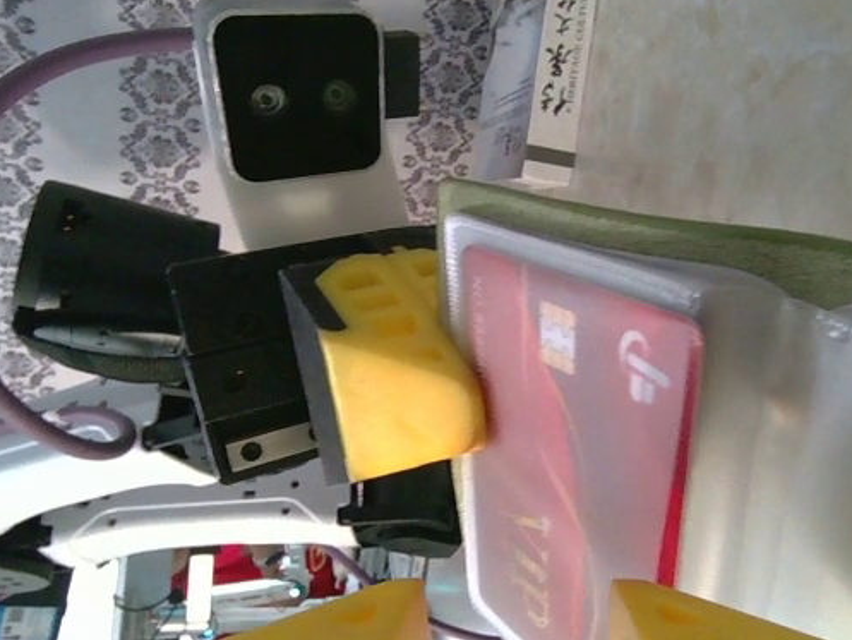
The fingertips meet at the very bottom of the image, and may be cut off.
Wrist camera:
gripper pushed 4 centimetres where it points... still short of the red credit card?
no

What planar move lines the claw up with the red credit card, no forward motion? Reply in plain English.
1.0 centimetres right and 0.7 centimetres up in the end effector's frame.

